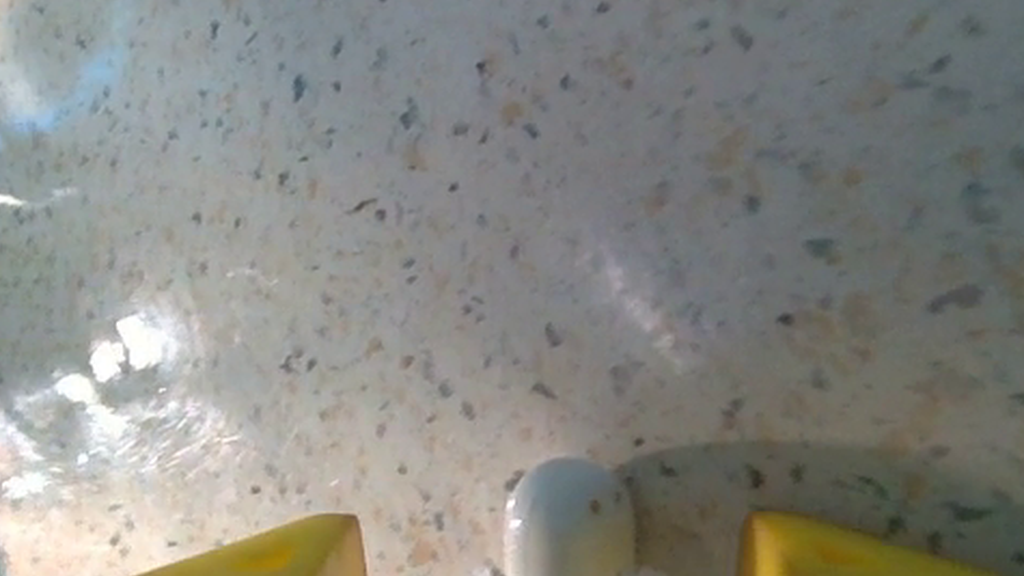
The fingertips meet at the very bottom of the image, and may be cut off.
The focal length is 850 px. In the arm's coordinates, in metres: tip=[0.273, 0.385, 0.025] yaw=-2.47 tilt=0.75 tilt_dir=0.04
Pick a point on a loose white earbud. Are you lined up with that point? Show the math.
Loose white earbud: pixel (578, 546)
Spot straight below the gripper: (580, 542)
Offset right in the image ~ 0.000 m
Offset up in the image ~ -0.001 m
Image right, in the arm's axes = (cos(yaw), sin(yaw)) = (cos(-2.47), sin(-2.47)) = (-0.783, -0.622)
Image up, in the arm's axes = (-sin(yaw), cos(yaw)) = (0.622, -0.783)
Move = offset right * image right + offset up * image up = 0.000 * (-0.783, -0.622) + (-0.001) * (0.622, -0.783) = (-0.001, 0.001) m
Target = tip + move = (0.273, 0.385) + (-0.001, 0.001) = (0.272, 0.386) m
Distance to move = sqrt((-0.001)**2 + 0.001**2) = 0.001 m
Lined up (within 0.02 m)? 0.001 < 0.02, so yes
